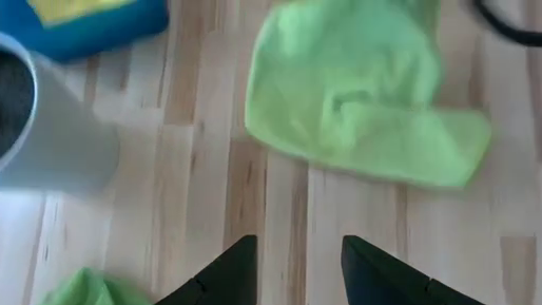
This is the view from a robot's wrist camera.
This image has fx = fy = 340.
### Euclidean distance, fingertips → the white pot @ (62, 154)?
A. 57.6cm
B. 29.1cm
B

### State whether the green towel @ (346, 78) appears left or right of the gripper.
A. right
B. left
A

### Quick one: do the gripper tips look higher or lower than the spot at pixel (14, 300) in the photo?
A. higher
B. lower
A

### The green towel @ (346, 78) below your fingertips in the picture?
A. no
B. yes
A

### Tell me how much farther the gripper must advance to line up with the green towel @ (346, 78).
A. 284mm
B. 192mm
A

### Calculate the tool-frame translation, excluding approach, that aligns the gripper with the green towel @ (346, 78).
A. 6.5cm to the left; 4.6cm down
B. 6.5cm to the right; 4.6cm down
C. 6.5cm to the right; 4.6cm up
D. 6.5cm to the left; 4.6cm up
C

